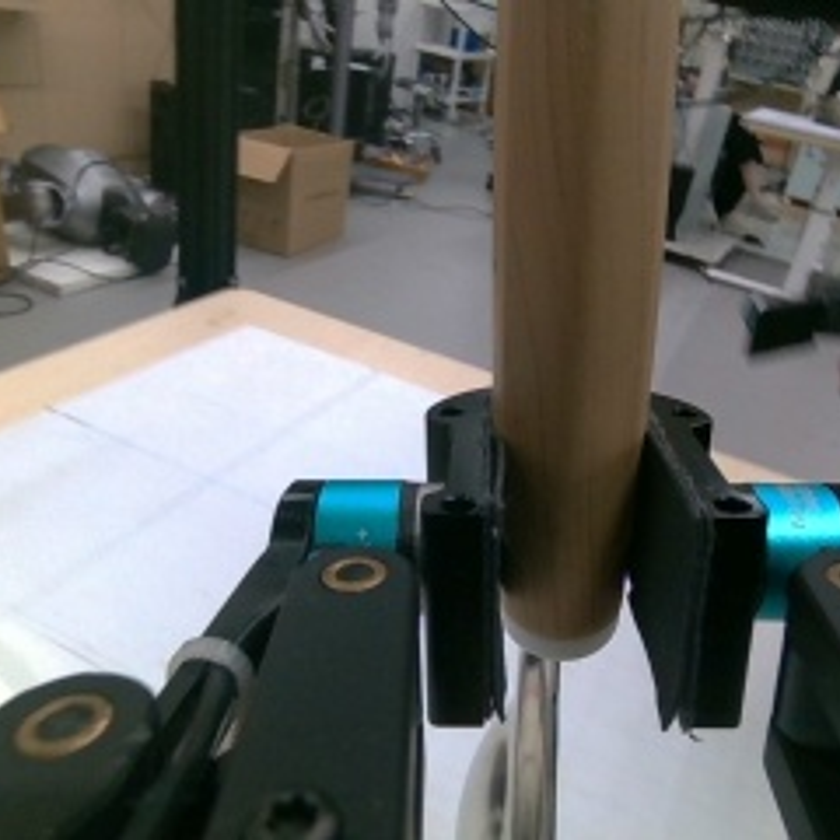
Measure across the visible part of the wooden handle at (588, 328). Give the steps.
Physical span ≈ 1.8 cm
Opposite edges: (499, 324), (653, 331)
Span in pixels = sqrt((653 - 499)^2 + (331 - 324)^2) = 154 px
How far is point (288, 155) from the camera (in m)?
2.449
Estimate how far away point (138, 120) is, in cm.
299.9
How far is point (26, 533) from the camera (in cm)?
38.6
